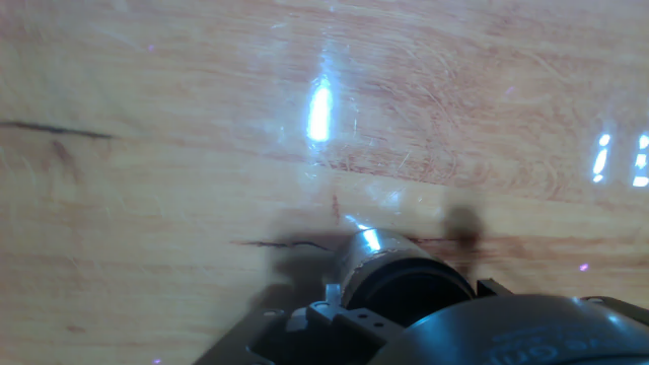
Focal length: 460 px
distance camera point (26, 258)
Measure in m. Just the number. 0.303
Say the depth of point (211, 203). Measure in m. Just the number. 0.307
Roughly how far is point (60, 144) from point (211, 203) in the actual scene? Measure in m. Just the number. 0.105
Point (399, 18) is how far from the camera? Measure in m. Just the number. 0.309
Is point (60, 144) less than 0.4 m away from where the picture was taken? yes
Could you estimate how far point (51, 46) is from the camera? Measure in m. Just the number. 0.299
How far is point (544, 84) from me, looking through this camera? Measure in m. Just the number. 0.315
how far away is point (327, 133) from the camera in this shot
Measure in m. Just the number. 0.309
